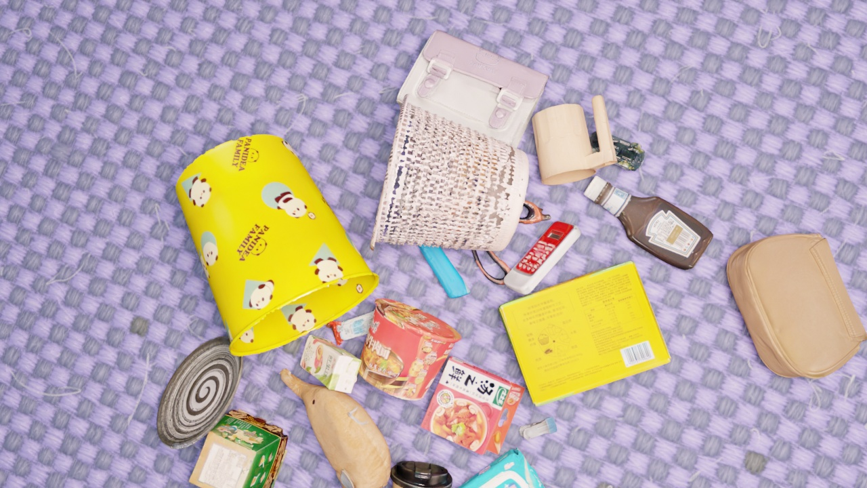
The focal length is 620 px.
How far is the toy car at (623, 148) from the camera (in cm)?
96.8
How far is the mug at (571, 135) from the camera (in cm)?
93.7
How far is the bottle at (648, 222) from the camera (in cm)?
95.0
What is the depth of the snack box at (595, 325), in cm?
92.7
